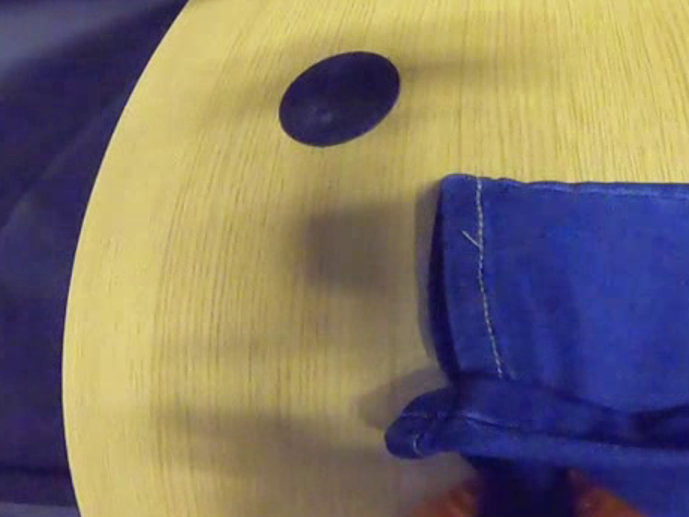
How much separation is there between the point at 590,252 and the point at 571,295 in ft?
0.058

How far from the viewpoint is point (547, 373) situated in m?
0.131

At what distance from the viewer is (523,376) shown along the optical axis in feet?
0.439

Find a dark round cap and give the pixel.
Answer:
(339, 98)

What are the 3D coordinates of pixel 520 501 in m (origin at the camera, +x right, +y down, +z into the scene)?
(0.045, 0.082, 0.118)

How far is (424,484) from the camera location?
0.141 meters

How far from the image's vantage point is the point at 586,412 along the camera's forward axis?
0.122m

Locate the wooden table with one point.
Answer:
(232, 322)

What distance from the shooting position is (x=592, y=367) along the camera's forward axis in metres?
0.126

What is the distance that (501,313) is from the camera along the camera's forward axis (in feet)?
0.468

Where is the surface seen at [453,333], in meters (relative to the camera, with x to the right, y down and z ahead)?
(0.034, 0.027, 0.147)

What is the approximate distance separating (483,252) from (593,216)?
4.0 centimetres

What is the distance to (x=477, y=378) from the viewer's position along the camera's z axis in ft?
0.452

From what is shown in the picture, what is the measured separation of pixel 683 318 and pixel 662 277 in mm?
17

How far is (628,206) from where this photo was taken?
136 millimetres

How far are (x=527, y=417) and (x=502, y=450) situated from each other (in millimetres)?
14
